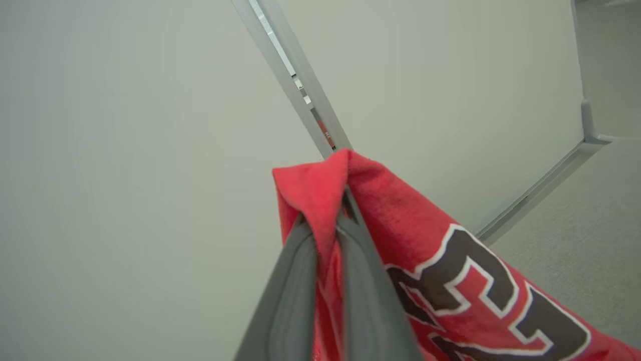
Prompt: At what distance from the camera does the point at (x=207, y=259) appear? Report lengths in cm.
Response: 58

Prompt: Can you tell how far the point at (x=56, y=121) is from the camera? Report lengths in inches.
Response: 17

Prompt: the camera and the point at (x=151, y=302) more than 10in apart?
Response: yes

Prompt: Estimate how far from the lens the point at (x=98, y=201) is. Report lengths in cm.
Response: 49

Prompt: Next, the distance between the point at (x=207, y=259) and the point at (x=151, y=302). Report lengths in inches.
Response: 7

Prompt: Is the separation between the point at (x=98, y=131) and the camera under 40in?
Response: yes

